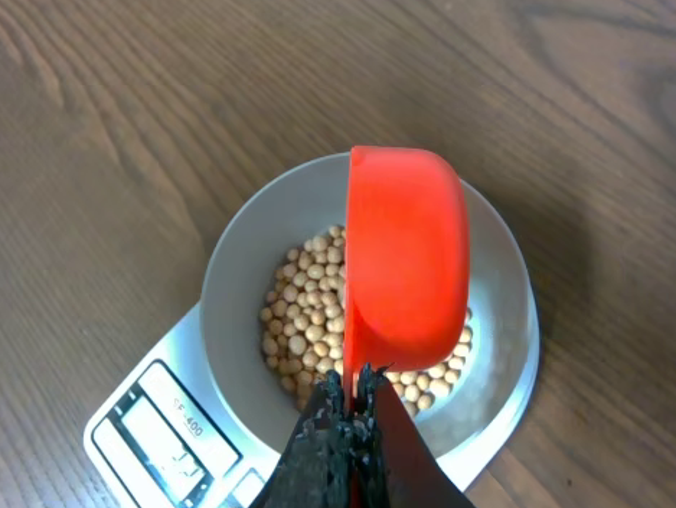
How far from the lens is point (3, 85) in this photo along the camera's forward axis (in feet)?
1.14

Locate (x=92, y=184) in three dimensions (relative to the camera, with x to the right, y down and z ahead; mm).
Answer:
(-161, -46, 306)

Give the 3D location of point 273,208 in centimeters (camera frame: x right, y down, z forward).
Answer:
(-2.7, -1.9, 19.4)

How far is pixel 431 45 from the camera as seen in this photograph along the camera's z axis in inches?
11.74

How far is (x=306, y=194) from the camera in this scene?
0.20 m

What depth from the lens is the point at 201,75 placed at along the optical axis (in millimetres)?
320

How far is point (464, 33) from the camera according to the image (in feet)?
0.97

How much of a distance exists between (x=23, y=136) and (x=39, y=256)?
0.317ft

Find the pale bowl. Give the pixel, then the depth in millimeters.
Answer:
[235, 267], 193 millimeters

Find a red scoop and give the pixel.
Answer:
(408, 253)

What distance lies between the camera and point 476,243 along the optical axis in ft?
0.59

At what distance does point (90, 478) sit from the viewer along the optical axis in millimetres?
248

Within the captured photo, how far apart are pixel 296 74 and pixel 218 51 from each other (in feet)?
0.21

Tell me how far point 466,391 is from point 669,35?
253mm

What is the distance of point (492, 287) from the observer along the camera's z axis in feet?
0.59

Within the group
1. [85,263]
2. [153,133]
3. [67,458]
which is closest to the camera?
[67,458]

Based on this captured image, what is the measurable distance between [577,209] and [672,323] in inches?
2.81

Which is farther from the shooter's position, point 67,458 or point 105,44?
point 105,44

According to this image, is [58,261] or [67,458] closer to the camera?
[67,458]
